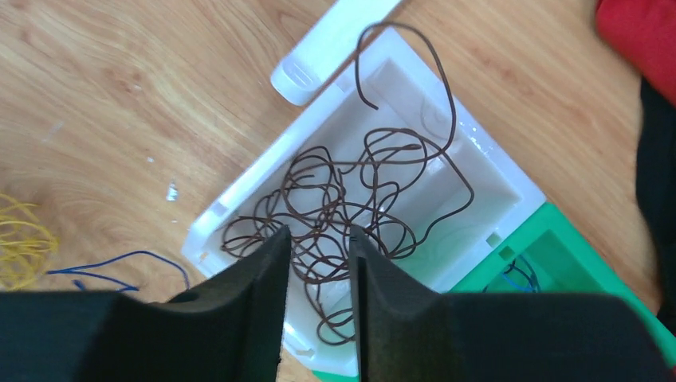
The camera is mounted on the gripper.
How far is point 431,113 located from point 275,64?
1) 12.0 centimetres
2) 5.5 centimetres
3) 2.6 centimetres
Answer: 1) 12.0 centimetres
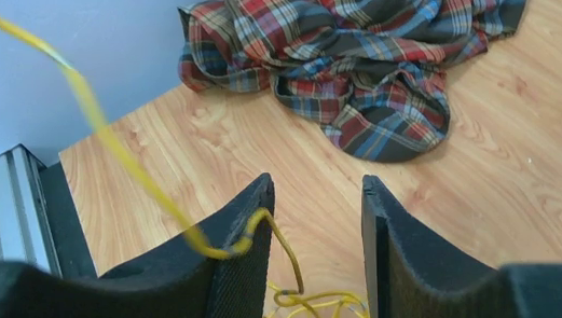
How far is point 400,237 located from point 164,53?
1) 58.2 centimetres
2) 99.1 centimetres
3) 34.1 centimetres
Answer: 1) 58.2 centimetres
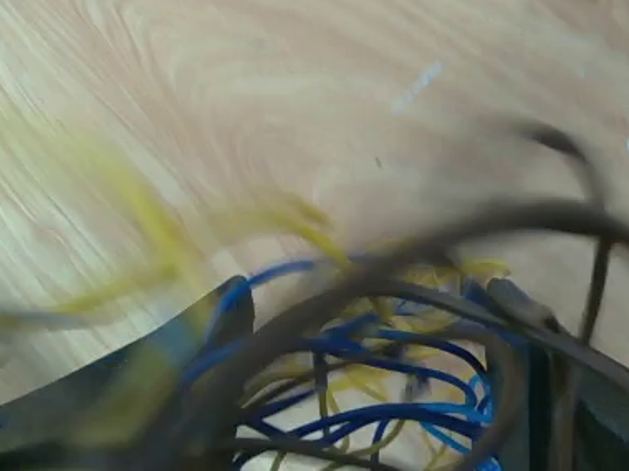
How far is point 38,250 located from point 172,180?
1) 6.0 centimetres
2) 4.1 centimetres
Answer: 1) 6.0 centimetres
